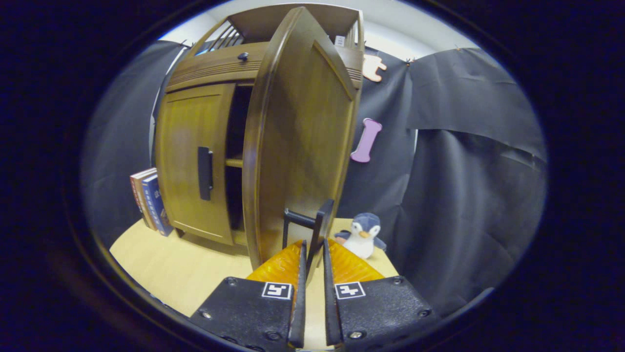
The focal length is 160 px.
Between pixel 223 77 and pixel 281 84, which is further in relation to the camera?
pixel 223 77

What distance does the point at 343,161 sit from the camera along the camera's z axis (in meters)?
0.342

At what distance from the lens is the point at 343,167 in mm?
347

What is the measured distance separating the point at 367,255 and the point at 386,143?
0.769 meters

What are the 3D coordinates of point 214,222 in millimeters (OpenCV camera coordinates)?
(-287, 139, 371)

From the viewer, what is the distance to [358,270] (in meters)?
0.083

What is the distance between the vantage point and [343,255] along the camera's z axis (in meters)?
0.106

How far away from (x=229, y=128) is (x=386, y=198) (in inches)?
41.39

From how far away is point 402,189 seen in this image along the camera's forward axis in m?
0.983

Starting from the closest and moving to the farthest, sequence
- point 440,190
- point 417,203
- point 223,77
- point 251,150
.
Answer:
1. point 251,150
2. point 223,77
3. point 440,190
4. point 417,203

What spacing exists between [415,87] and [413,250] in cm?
122.4

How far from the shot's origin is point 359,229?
1.530 ft

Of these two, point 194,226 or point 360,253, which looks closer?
point 194,226

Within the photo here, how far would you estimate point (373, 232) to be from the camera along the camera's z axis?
1.507 ft

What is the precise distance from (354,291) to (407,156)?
3.648 feet

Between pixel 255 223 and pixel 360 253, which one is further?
pixel 360 253

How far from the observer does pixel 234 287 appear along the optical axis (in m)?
0.055

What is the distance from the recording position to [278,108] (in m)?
0.108

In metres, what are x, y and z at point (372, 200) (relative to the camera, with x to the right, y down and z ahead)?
(0.407, 0.162, 1.009)

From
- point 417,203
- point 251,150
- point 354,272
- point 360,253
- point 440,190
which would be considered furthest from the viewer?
point 417,203

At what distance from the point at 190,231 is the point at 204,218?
121 mm

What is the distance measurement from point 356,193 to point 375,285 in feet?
3.137

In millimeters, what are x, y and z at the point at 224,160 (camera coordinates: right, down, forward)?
(-210, -53, 324)
